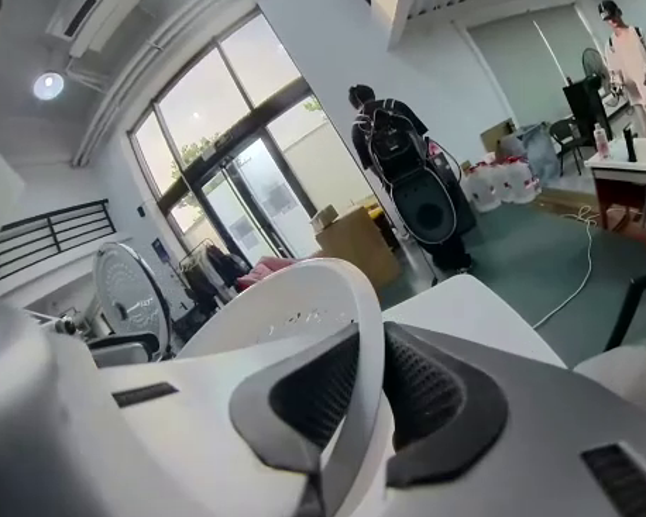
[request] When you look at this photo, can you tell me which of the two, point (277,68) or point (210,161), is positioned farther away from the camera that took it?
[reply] point (210,161)
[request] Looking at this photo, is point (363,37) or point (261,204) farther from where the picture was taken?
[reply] point (261,204)
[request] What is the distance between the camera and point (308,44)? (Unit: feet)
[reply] 6.8
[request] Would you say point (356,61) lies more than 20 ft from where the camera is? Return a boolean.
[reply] false
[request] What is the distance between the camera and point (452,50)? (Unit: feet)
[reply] 5.3
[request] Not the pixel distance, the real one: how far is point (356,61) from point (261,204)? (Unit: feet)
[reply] 8.2
